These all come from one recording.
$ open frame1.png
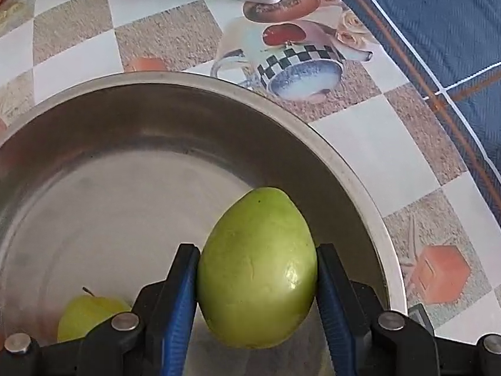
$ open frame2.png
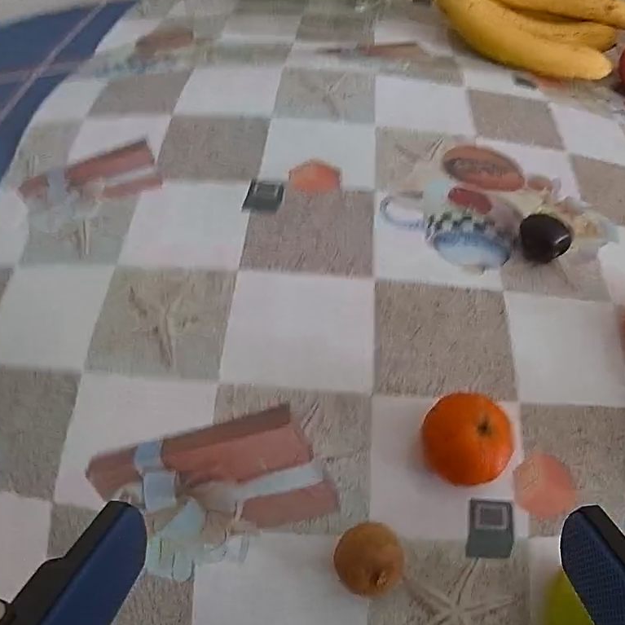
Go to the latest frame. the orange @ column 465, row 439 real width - 37 millimeters
